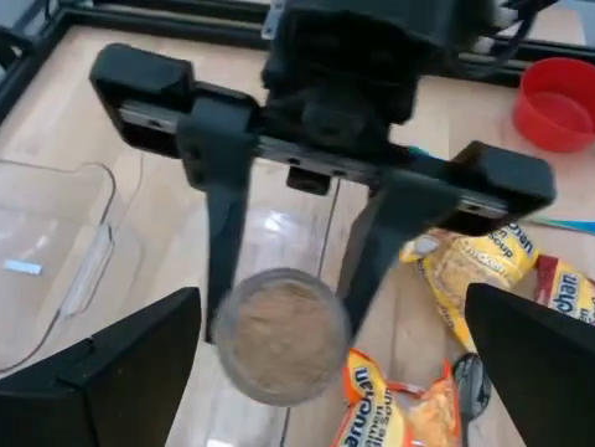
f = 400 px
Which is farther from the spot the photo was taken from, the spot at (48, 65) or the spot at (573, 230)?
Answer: the spot at (48, 65)
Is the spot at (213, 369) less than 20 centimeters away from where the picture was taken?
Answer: no
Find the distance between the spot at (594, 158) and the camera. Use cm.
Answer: 46.6 centimeters
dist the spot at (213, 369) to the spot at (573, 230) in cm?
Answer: 38.9 centimeters
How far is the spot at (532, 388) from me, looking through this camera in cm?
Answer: 8.1 centimeters
